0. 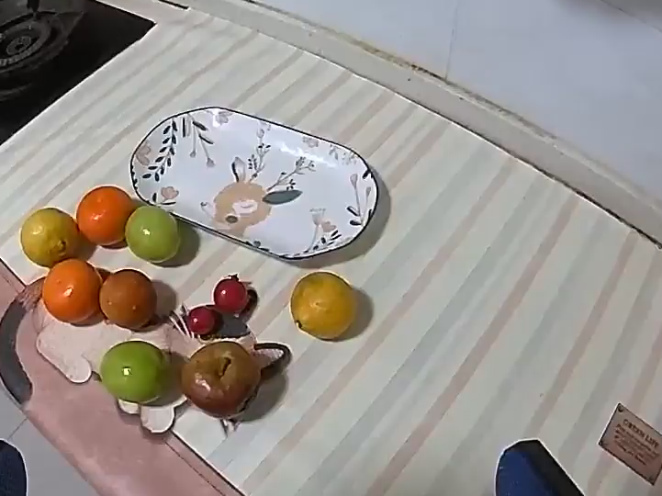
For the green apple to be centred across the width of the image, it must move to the right.
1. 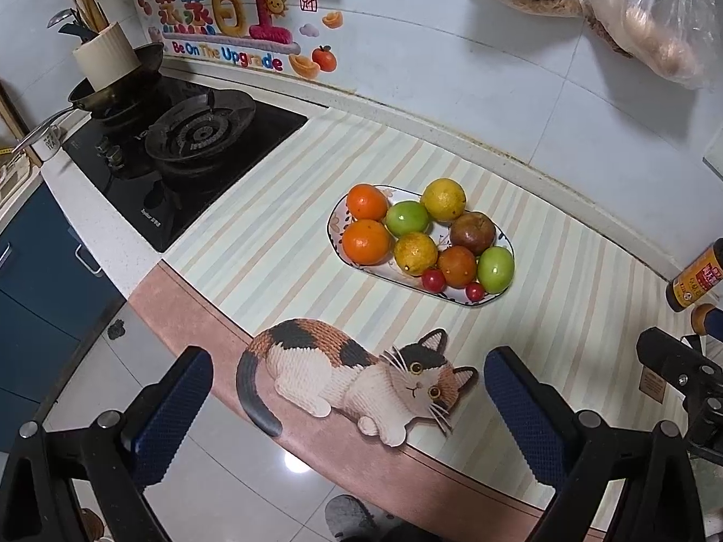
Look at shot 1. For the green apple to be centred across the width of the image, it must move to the left.
